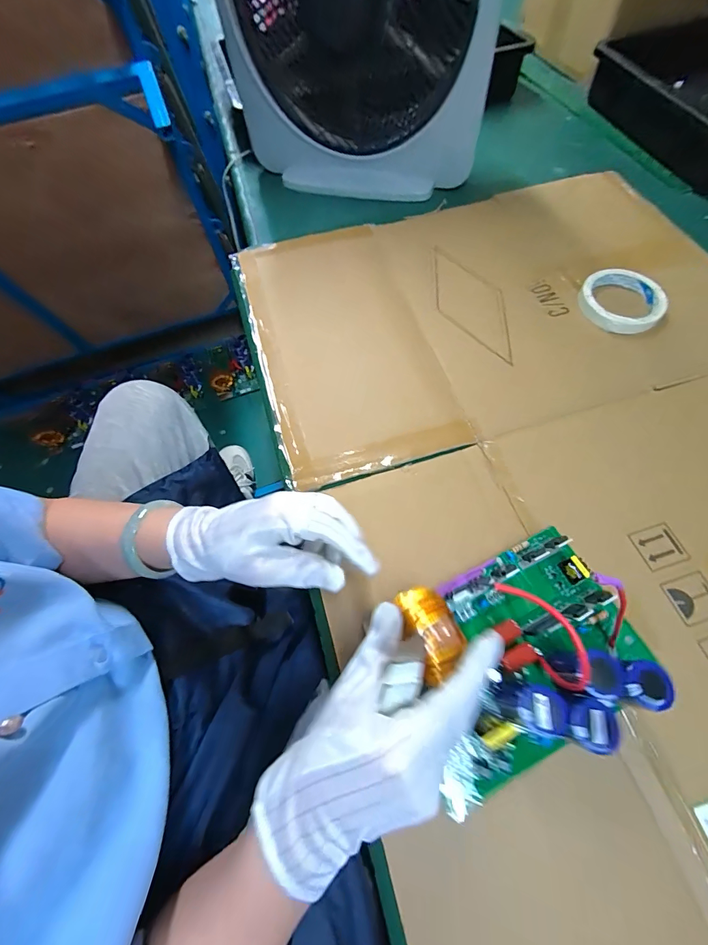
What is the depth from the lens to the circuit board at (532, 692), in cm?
28.7
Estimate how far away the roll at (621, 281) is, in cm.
46.4
